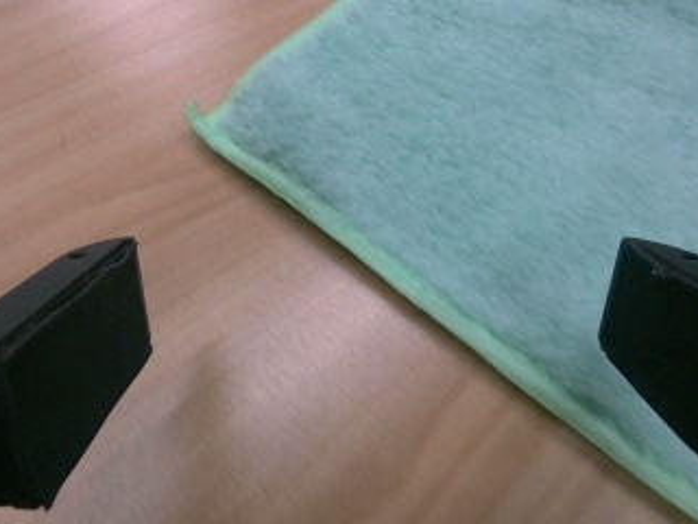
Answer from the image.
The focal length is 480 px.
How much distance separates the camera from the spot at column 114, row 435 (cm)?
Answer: Relative to the camera, the spot at column 114, row 435 sits at a depth of 11.2 cm.
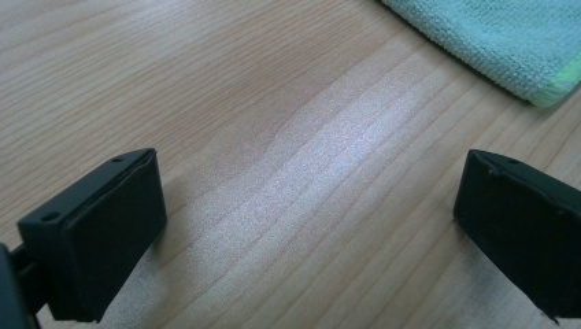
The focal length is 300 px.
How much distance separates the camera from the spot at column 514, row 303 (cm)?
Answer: Relative to the camera, the spot at column 514, row 303 sits at a depth of 8.7 cm.
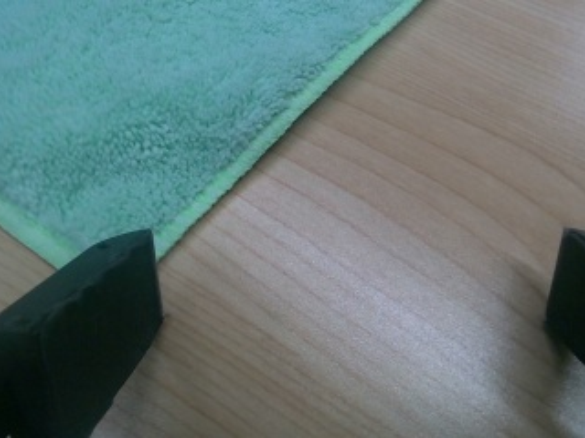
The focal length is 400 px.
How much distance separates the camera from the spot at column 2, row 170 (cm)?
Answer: Relative to the camera, the spot at column 2, row 170 sits at a depth of 12.5 cm.
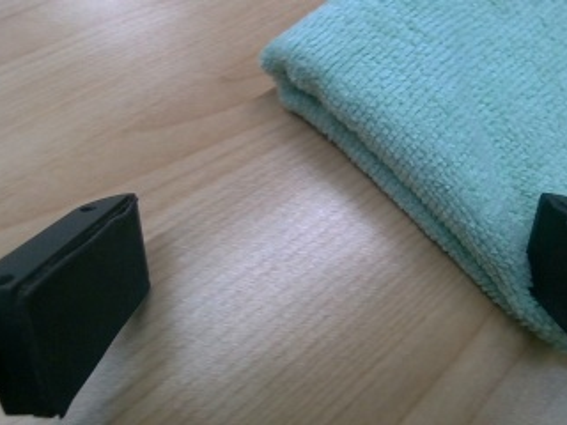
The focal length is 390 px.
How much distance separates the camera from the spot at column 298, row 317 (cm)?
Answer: Relative to the camera, the spot at column 298, row 317 sits at a depth of 9.6 cm.
